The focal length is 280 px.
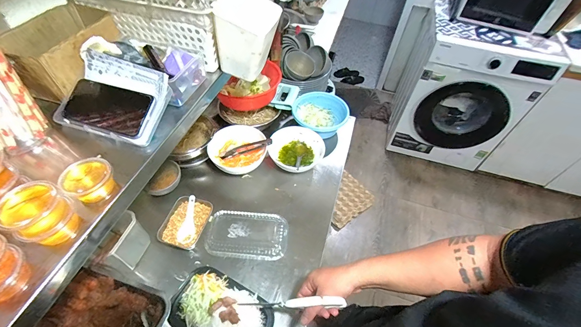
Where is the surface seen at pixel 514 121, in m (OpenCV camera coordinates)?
(1.290, -0.241, 1.602)

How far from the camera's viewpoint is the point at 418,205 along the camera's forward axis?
1.803 metres

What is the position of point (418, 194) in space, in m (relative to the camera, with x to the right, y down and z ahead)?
(0.856, 0.204, 1.860)

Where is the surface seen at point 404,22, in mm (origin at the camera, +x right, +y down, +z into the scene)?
(846, -1041, 2061)

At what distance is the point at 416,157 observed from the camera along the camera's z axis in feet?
6.607

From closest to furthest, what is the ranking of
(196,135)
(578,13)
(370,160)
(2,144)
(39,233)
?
(39,233) < (2,144) < (196,135) < (578,13) < (370,160)

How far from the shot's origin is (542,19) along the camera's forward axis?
4.493 feet

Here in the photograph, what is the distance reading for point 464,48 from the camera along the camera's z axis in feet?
4.540

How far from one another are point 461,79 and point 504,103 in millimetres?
289

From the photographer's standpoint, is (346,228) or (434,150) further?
(434,150)

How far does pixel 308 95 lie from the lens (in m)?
1.029

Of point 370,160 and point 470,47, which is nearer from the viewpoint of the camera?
point 470,47

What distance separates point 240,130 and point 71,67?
0.482 meters

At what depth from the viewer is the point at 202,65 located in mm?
536

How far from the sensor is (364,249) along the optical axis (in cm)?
162.6

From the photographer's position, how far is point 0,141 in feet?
1.308

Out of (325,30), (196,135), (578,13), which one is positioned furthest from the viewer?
(325,30)

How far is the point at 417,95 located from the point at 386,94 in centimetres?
77.4

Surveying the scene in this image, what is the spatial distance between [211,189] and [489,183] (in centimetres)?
194.3

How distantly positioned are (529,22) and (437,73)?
46.7 cm

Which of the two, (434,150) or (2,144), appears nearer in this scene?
(2,144)

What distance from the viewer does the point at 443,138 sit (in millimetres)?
1842

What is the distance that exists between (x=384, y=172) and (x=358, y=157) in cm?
22.1
